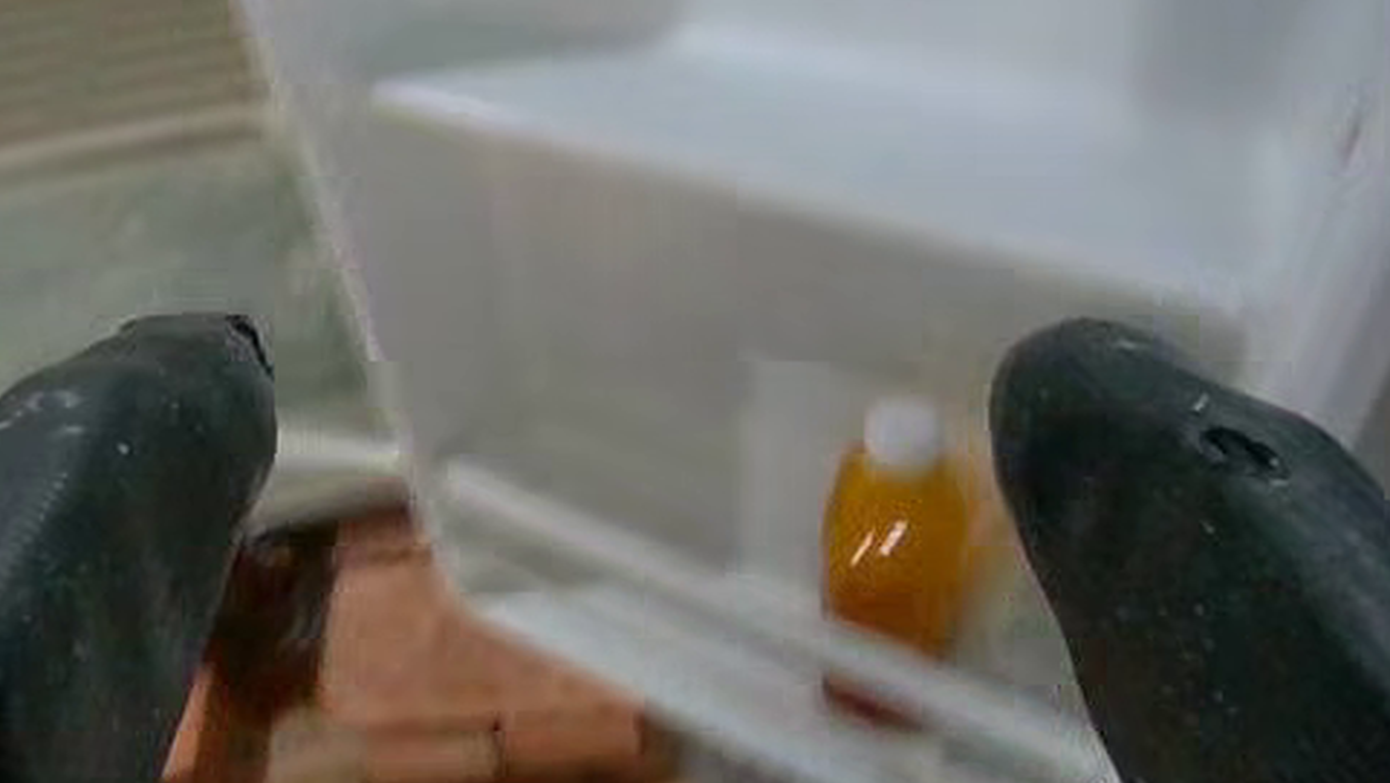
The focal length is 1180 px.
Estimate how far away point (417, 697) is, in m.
0.746
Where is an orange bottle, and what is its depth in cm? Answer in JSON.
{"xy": [900, 541], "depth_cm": 45.7}
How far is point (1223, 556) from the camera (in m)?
0.072
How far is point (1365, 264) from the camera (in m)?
0.250
